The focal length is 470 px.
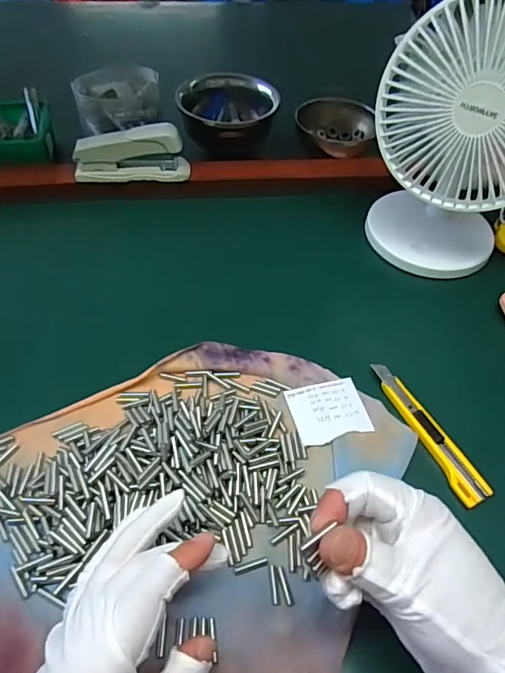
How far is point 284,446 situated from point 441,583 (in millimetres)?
158

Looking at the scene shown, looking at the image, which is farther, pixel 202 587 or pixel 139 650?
pixel 202 587

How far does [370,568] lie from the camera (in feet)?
0.72

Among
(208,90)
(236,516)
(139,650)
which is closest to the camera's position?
(139,650)

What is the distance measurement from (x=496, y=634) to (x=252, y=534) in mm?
155

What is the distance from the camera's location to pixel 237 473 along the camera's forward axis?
1.112 feet

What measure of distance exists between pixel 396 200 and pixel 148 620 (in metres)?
0.48

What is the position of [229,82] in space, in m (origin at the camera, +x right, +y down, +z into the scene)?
(-0.029, -0.322, 0.595)

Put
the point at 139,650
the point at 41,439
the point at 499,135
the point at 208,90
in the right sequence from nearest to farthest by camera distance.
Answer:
1. the point at 139,650
2. the point at 41,439
3. the point at 499,135
4. the point at 208,90

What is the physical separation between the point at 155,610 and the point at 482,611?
150mm

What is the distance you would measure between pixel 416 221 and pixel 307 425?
28.3 cm

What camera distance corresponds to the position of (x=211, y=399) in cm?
38.4

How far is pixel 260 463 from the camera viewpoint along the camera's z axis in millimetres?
344

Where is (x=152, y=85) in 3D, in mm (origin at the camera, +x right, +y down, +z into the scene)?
(-117, -294, 552)

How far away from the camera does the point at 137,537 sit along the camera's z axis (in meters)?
0.27

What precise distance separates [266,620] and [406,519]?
11.7cm

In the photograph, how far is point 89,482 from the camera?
0.33 meters

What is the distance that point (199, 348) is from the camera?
40.3 centimetres

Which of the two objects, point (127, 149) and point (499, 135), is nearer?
point (499, 135)

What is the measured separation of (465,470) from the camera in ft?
1.15

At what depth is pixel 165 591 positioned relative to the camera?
0.744ft

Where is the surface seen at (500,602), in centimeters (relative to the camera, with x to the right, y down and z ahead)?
(11.4, 12.2, 21.7)
